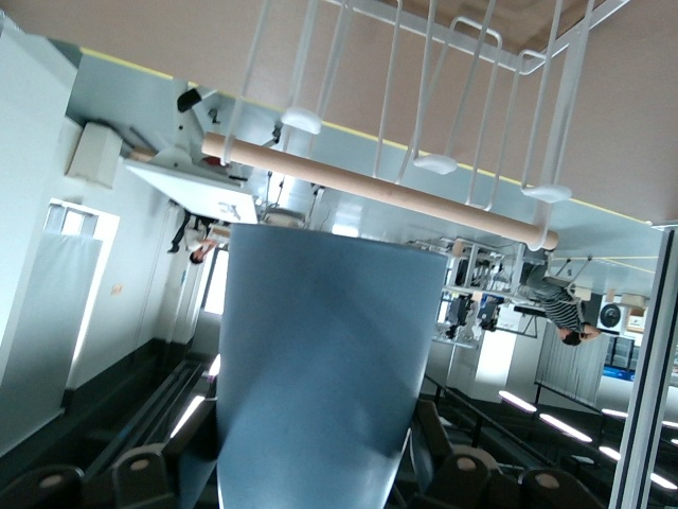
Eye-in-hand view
[request] How far away from the viewer does the spot at 423,416 sit? Reply in plain English.
[reply] About 13.8 cm from the camera.
[request] Find the distance between the spot at 234,270 and the camera. Reply in plain English.
[reply] 12.8 cm, roughly.
[request] how far is it the spot at 423,416 to the spot at 601,192
Reply in plain English.
[reply] Straight line: 68.0 cm.
[request] I need the actual distance from the spot at 418,253 to the spot at 529,480, not the on-screen one. Reply in plain English.
[reply] Somewhere around 6.3 cm.
[request] how far away is the spot at 500,225 from the camera in this shot
Reply in plain English.
[reply] Roughly 28.4 cm.
[request] Identify the one closer to the camera: the spot at 601,192 or the spot at 529,480. Reply in plain English.
[reply] Should be the spot at 529,480.
